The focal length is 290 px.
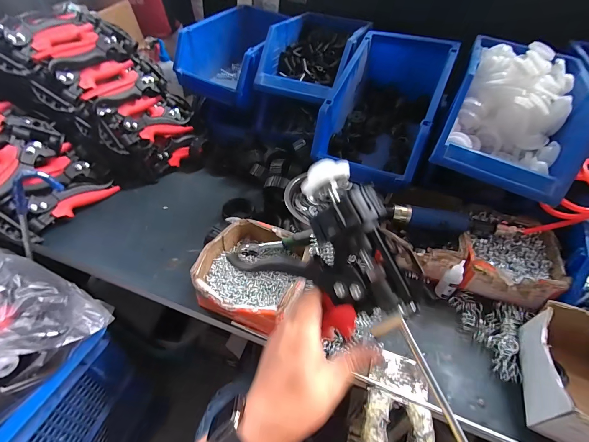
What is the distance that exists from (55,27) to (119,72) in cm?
12.2

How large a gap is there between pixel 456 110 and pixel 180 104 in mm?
641

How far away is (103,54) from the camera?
0.603 meters

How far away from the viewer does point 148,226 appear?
22.24 inches

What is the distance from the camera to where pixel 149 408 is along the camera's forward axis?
69.5cm

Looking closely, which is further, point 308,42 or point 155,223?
point 308,42

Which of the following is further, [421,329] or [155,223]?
[155,223]

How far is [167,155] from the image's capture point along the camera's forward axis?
67.0cm

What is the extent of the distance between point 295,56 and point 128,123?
440 millimetres

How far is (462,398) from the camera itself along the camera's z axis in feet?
1.207

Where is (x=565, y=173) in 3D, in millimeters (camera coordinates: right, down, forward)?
(407, -72, 428)

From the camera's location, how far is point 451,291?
0.462m

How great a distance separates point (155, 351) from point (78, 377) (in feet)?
0.873

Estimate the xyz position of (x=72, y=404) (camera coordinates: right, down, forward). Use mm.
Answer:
(-383, 316, 492)

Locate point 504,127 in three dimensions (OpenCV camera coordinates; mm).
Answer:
(376, -167, 511)

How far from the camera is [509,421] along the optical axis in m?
0.350

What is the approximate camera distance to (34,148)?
0.517m

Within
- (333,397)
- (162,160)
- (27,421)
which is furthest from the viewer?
(162,160)

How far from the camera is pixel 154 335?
2.342 feet

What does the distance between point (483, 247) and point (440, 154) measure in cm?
18.3

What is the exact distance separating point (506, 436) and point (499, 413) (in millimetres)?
25

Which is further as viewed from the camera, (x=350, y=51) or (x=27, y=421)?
(x=350, y=51)

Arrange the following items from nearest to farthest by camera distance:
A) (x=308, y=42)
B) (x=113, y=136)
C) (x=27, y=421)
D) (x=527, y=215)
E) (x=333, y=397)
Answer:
(x=333, y=397), (x=27, y=421), (x=527, y=215), (x=113, y=136), (x=308, y=42)
